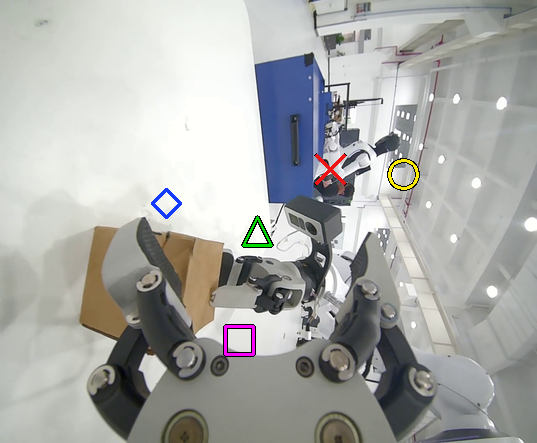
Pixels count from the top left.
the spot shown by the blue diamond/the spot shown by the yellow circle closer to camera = spot shown by the blue diamond
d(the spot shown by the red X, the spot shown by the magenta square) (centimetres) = 212
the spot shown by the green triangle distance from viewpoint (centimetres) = 55
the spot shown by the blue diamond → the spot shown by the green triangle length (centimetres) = 33
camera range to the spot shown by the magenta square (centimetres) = 47
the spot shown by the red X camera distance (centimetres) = 220
